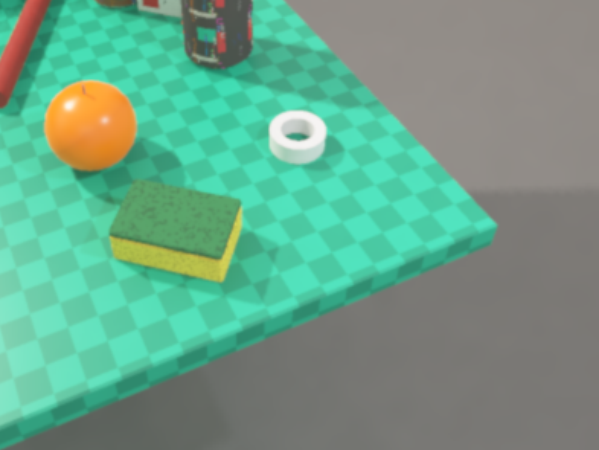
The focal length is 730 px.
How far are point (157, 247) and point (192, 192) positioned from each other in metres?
0.058

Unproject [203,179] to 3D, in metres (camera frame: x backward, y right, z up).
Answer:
(-0.659, -0.087, 0.041)

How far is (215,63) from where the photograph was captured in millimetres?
748

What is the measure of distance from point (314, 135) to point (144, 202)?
175 millimetres

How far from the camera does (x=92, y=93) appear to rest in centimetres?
61.4

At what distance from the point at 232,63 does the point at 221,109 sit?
63 mm

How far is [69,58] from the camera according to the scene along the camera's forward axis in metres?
0.763

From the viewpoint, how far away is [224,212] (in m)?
0.590

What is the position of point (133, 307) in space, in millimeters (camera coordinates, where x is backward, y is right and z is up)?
(-570, -129, -64)

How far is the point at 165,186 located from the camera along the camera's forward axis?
0.604 metres

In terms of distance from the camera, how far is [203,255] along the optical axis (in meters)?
0.566

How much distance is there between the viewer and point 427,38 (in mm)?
2203

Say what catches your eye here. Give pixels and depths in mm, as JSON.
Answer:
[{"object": "sponge", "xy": [177, 229], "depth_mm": 576}, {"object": "hammer", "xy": [31, 14], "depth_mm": 772}]

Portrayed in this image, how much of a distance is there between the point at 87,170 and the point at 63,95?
70 mm

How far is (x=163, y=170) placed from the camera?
664 mm
